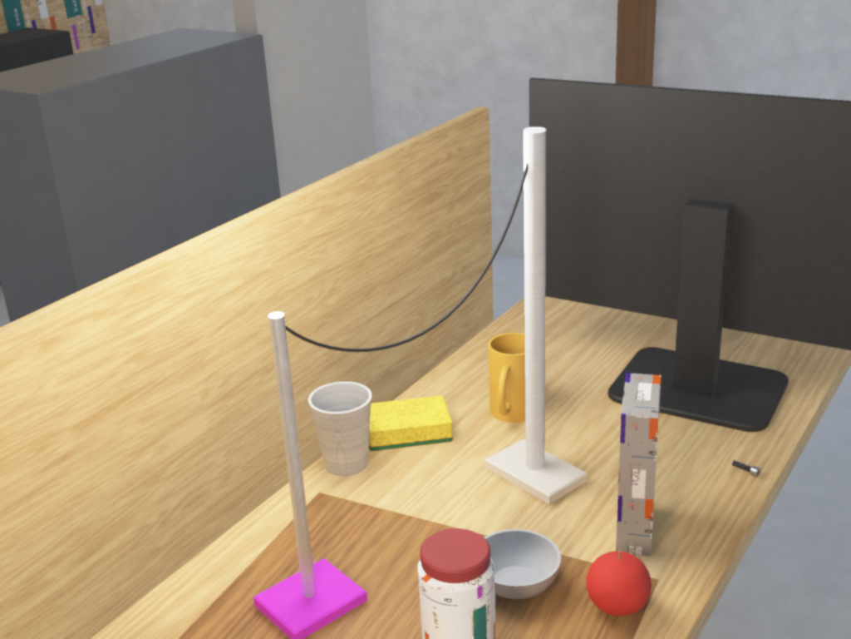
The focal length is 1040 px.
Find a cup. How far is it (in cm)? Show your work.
Location: (342, 428)
Edges: (339, 382), (339, 475)
Size in pixels = 475 - 382 = 93 px
Real size: about 11.7 cm
Depth = focal length * real size / size in pixels = 1040 * 11.7 / 93 = 130.8 cm
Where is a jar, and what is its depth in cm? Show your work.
Location: (456, 586)
Edges: (419, 584), (494, 583)
Size in pixels = sqrt((494 - 419)^2 + (584 - 583)^2) = 75 px
Real size: about 6.6 cm
Depth = focal length * real size / size in pixels = 1040 * 6.6 / 75 = 91.5 cm
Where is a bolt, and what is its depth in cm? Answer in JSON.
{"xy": [746, 468], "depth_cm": 126.5}
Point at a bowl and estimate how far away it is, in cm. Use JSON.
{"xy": [523, 562], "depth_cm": 112.6}
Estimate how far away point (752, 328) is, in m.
1.377
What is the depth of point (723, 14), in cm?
311.6
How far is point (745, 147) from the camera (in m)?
1.286
